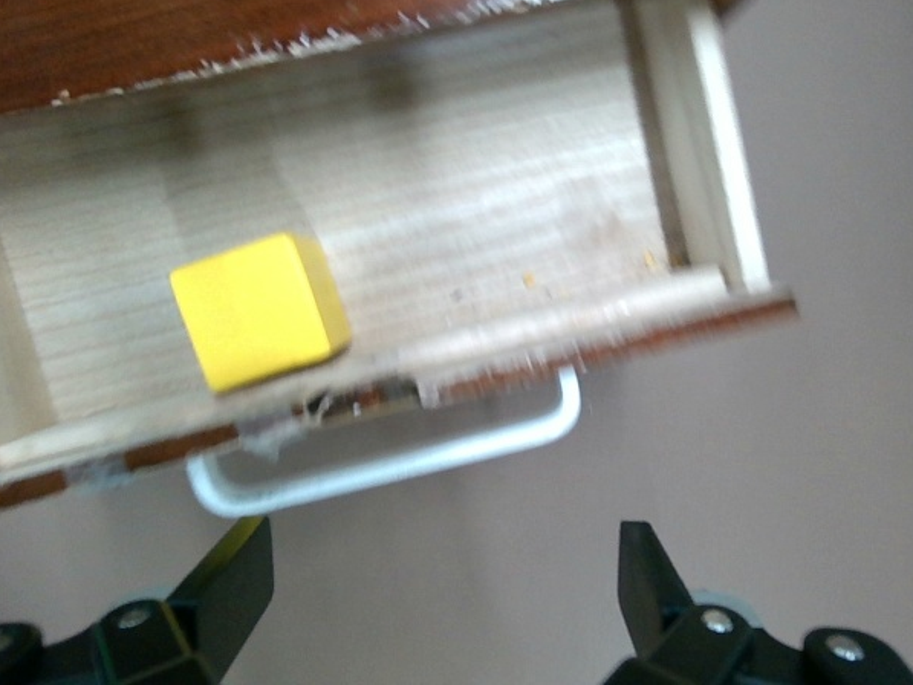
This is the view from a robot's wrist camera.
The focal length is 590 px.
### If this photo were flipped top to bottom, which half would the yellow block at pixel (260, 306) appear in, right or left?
Left.

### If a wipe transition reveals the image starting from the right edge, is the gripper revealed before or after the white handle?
Before.

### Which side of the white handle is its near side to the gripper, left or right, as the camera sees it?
Right.

